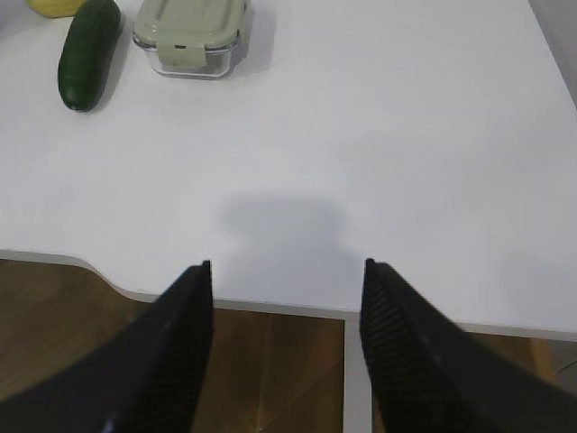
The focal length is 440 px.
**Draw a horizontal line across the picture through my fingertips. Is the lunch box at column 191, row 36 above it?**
Yes.

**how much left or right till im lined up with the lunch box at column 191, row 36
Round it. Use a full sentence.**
Measured sideways from the fingers, the position of the lunch box is 0.08 m to the left.

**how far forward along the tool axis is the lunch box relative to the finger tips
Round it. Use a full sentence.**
The remaining forward travel before the fingers are even with the lunch box is 0.35 m.

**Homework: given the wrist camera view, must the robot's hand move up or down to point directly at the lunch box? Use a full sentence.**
For the jaws to point directly at the lunch box, the camera frame direction is up.

